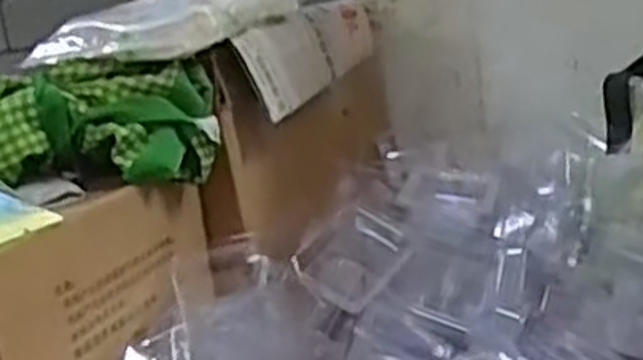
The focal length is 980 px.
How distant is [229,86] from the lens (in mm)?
826

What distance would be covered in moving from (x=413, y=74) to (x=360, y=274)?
0.404 meters

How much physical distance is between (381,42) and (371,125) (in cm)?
11.8

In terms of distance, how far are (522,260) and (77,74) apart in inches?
14.86

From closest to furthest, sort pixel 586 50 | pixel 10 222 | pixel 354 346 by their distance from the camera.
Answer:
pixel 10 222 < pixel 354 346 < pixel 586 50

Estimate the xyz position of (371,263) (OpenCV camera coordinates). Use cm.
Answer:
(4.0, 6.6, 76.8)

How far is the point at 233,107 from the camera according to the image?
32.53 inches

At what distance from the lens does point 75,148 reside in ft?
2.484

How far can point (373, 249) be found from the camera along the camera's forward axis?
0.770 meters

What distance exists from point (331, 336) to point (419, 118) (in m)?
0.427

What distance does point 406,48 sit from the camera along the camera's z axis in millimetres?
1109

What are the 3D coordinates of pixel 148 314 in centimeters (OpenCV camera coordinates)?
(-13.0, 10.2, 74.2)

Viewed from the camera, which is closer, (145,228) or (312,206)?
(145,228)

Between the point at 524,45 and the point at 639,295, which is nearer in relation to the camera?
the point at 639,295

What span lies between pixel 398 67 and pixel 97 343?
0.555 m

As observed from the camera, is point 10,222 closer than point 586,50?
Yes

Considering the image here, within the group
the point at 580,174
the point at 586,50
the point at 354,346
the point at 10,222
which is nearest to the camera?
the point at 10,222

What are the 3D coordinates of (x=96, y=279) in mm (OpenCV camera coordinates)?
(-156, 69, 684)

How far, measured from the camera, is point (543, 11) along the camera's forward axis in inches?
41.28

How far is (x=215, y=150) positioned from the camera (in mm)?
775

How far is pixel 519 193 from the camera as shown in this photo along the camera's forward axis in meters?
0.891

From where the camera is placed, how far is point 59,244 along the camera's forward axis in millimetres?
652

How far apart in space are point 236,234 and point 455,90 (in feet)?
1.229
